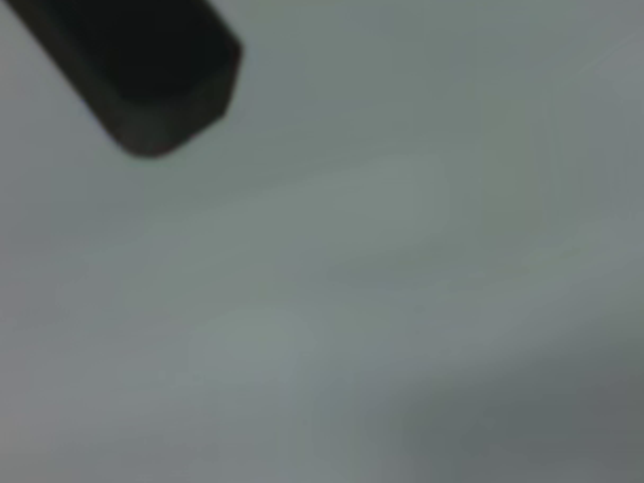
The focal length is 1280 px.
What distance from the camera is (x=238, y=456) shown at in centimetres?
20.2

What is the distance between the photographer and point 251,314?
0.205m

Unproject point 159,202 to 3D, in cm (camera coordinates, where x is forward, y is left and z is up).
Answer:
(21.0, 2.6, 0.6)

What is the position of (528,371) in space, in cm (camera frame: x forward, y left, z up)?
(19.8, -3.2, -2.0)

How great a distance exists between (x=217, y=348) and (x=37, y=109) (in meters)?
0.050

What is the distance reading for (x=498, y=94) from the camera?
205 mm

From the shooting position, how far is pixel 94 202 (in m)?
0.212

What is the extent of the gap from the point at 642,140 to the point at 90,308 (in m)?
0.092

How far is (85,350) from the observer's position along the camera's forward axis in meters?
0.209

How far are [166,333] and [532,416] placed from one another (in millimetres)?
59

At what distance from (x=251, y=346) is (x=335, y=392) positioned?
0.051 feet

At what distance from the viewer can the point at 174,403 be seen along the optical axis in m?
0.205

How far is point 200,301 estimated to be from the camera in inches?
8.15

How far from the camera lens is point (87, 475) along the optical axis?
20.6cm

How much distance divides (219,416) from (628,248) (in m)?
0.069

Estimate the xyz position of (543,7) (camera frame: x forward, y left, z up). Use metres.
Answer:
(0.206, -0.036, 0.038)

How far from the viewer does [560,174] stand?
0.661 ft

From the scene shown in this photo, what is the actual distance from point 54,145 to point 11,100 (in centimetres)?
1.1
